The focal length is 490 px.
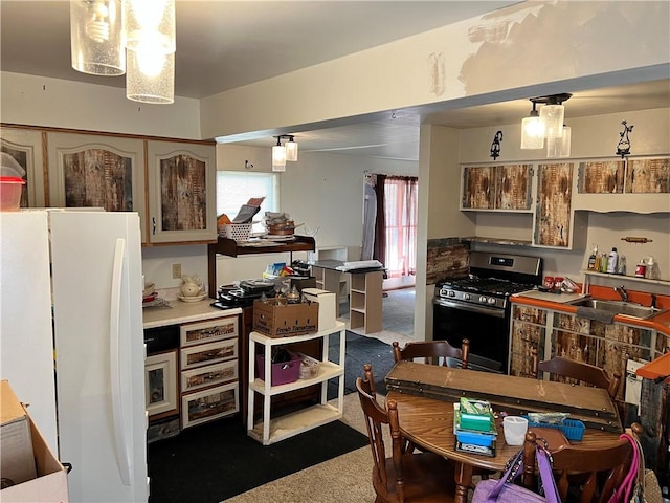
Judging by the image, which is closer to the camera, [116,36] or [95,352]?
[116,36]

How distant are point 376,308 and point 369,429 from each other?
4092 mm

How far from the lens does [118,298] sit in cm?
222

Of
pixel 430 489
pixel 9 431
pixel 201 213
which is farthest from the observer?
pixel 201 213

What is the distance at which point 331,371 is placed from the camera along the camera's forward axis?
3623mm

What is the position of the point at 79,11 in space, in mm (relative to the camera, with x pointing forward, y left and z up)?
(1229, 641, 601)

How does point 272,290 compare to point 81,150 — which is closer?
point 81,150

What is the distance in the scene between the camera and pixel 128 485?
7.69ft

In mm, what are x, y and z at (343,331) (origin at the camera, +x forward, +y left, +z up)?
(3695, -67, -603)

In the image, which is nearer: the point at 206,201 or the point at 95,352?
the point at 95,352

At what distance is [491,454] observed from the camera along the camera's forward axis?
70.3 inches

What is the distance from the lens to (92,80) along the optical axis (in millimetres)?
3170

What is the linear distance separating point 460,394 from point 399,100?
1.39 meters

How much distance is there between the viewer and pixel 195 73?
9.64 feet

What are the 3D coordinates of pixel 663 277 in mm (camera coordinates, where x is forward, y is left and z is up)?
(3822, -2556, -200)

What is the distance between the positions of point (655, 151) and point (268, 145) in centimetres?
447

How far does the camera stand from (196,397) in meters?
3.39

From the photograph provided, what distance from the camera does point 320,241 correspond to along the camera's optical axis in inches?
307

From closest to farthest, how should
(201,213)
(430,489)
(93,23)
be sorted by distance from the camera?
1. (93,23)
2. (430,489)
3. (201,213)

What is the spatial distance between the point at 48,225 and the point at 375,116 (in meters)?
1.58

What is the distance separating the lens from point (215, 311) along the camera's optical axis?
11.4 ft

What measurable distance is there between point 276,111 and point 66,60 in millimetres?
1184

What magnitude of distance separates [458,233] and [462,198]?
35 centimetres
